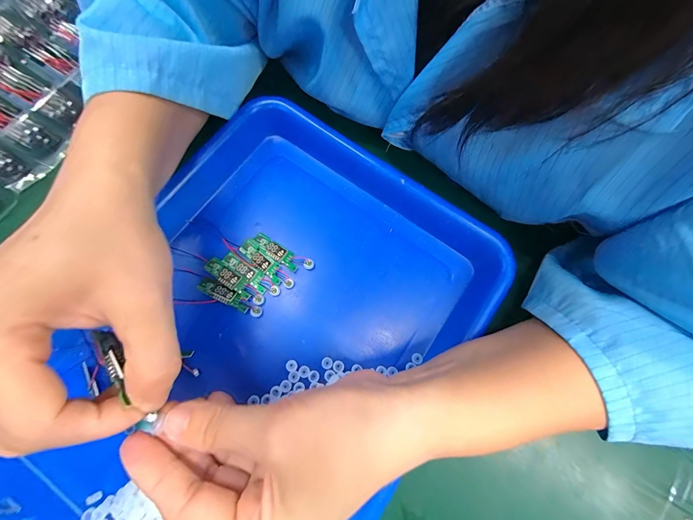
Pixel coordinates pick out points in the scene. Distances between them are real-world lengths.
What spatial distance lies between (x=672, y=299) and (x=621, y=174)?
0.228 feet

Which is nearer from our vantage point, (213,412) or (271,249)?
(213,412)

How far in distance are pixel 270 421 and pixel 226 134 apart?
21.3 cm

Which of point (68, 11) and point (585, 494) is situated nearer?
point (585, 494)

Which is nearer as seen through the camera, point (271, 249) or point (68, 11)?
point (271, 249)

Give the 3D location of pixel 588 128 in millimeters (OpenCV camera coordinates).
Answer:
(113, -61, 138)

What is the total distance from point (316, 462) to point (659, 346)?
175mm

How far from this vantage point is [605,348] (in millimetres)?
151

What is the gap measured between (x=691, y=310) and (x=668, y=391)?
4.1 cm

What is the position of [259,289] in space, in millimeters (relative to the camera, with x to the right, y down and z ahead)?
(-66, 23, 224)

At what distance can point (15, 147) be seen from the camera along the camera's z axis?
23.6 centimetres

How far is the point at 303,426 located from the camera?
116 mm

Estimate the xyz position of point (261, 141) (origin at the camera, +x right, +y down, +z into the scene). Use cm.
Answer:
(-7.3, -10.2, 25.4)

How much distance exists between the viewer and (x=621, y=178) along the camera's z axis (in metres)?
0.147

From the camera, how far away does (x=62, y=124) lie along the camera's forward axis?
25.1 cm

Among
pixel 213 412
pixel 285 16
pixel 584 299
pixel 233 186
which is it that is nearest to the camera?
pixel 213 412

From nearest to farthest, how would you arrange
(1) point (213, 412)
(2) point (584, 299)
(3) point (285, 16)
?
(1) point (213, 412)
(2) point (584, 299)
(3) point (285, 16)

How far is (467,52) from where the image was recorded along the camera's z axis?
15.8 cm

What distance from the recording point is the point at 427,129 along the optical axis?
0.662 ft

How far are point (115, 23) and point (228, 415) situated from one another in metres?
0.223

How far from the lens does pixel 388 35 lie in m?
0.173

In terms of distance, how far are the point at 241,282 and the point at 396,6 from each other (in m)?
0.197

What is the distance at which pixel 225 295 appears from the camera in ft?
0.715
